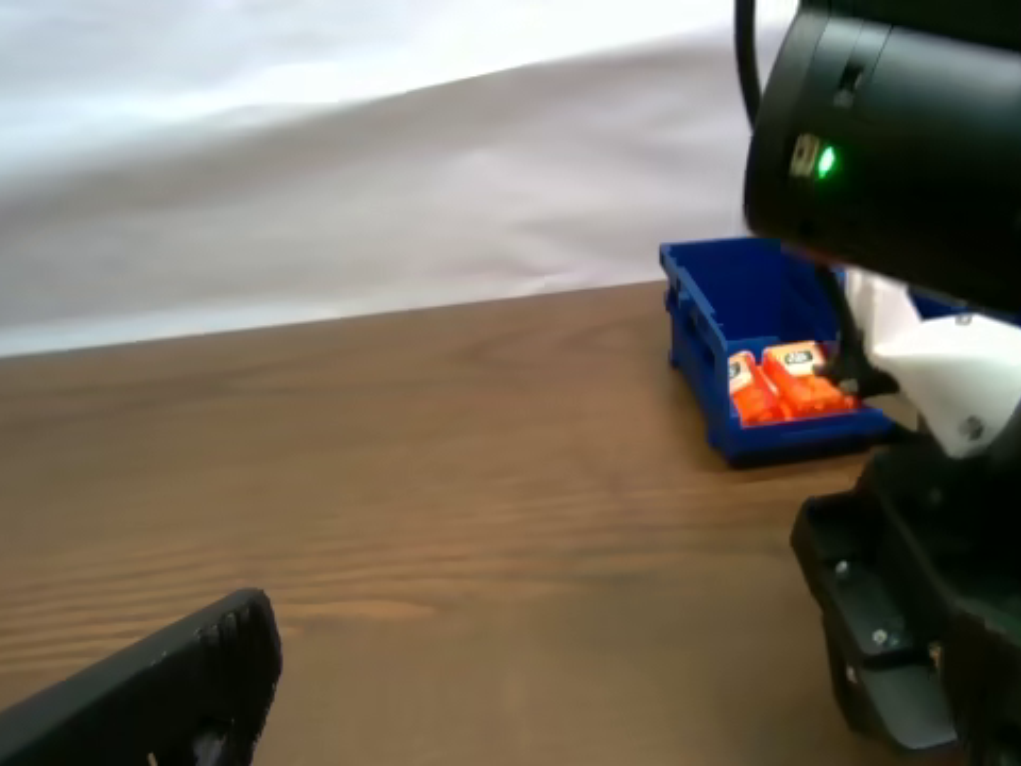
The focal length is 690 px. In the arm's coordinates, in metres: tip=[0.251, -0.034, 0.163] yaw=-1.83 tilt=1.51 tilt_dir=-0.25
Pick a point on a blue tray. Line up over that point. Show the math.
Blue tray: at (707, 362)
Where the gripper would land: below the picture
Offset right in the picture: about 0.040 m
Offset up in the picture: about 0.295 m
Picture right, in the arm's axes = (cos(yaw), sin(yaw)) = (cos(-1.83), sin(-1.83)) = (-0.256, -0.967)
Picture up, in the arm's axes = (-sin(yaw), cos(yaw)) = (0.967, -0.256)
Move = offset right * picture right + offset up * picture up = 0.040 * (-0.256, -0.967) + 0.295 * (0.967, -0.256) = (0.275, -0.114) m
New position = tip + move = (0.251, -0.034) + (0.275, -0.114) = (0.526, -0.148) m
Length of the move = sqrt(0.275^2 + (-0.114)^2) = 0.298 m
Lined up to begin with (within 0.02 m)? 0.298 >= 0.02, so no
